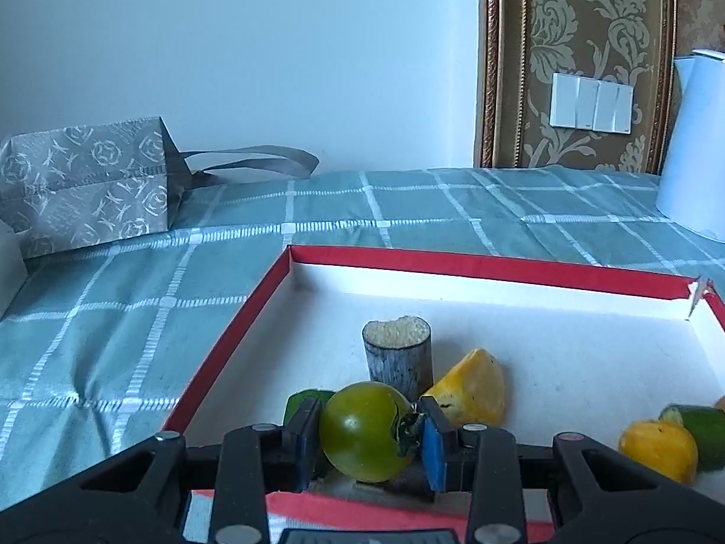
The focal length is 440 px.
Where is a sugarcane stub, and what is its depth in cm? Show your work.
Position in the image: (396, 355)
Edges: (367, 364), (431, 355)
Apparent span = √((431 - 367)² + (364 - 355)²) = 65 px
Real span ≈ 3.3 cm
Depth = focal length · real span / apparent span = 440 · 3.3 / 65 = 22.3 cm
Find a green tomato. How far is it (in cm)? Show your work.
Position in the image: (365, 429)
Edges: (330, 397), (408, 467)
Apparent span = √((408 - 330)² + (467 - 397)²) = 105 px
Real span ≈ 3.3 cm
Depth = focal length · real span / apparent span = 440 · 3.3 / 105 = 13.8 cm
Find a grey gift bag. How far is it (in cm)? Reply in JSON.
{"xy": [72, 185], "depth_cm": 37.0}
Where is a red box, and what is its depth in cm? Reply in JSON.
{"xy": [486, 264], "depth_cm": 29.7}
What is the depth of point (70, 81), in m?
0.533
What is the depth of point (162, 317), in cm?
29.9
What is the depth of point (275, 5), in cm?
53.5
